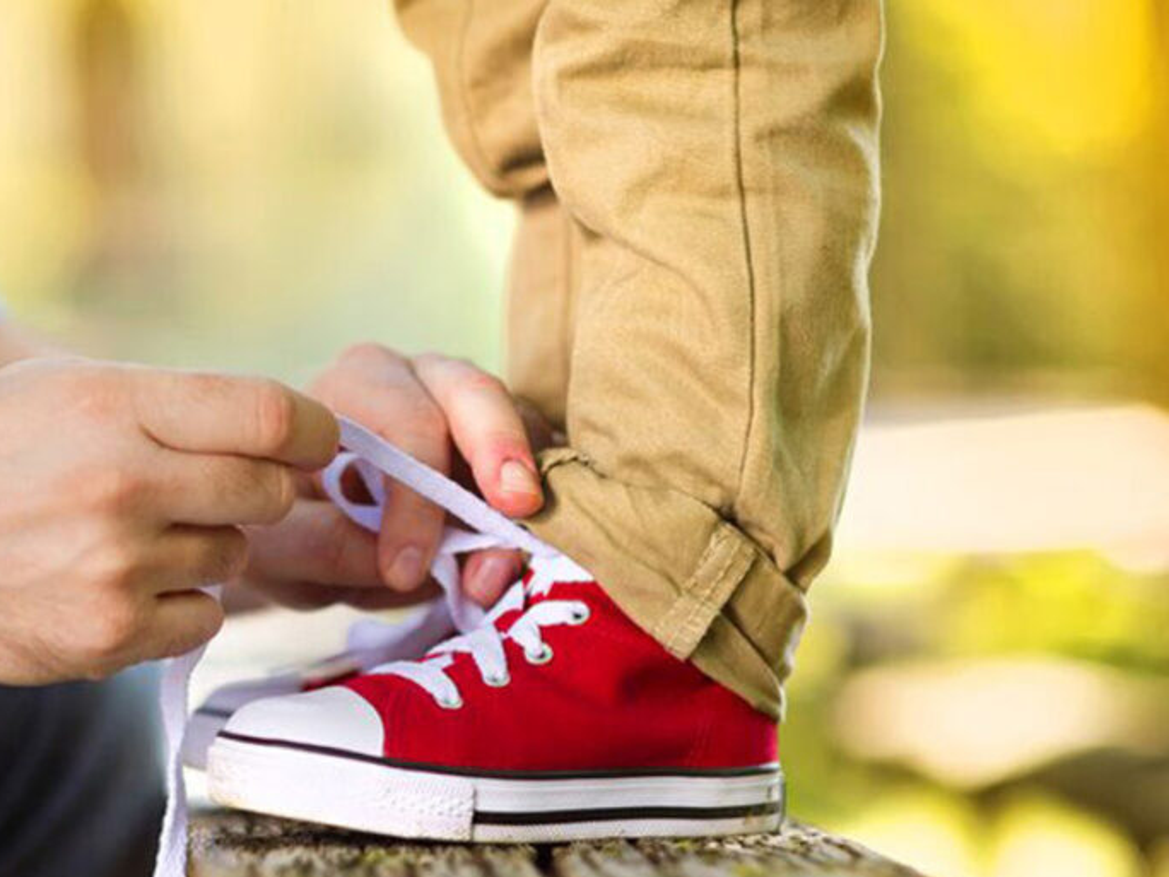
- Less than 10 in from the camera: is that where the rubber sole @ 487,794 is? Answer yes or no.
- No
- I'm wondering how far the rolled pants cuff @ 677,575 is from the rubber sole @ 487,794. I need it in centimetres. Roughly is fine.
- 8 cm
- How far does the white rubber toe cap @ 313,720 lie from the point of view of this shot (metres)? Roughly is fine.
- 0.77 m
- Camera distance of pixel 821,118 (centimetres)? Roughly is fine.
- 80 cm
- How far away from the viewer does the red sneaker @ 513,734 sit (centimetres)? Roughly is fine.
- 78 cm
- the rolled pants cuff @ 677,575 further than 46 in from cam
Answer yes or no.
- No
